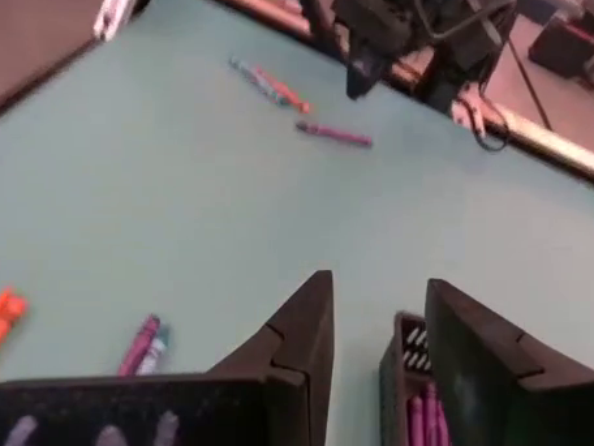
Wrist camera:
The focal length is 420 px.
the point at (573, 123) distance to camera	310.4 centimeters
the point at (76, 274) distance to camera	27.8 centimeters
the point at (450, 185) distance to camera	48.8 centimeters
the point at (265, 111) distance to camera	46.2 centimeters
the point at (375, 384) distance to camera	29.0 centimeters
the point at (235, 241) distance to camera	33.4 centimeters
